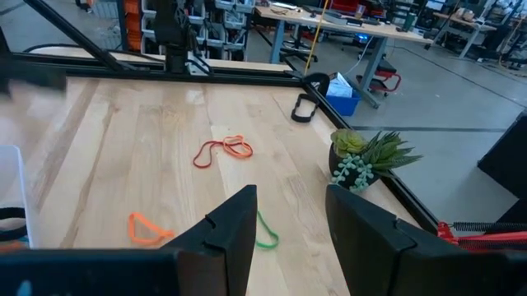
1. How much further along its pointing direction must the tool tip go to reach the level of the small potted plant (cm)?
29.2
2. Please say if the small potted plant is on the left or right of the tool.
right
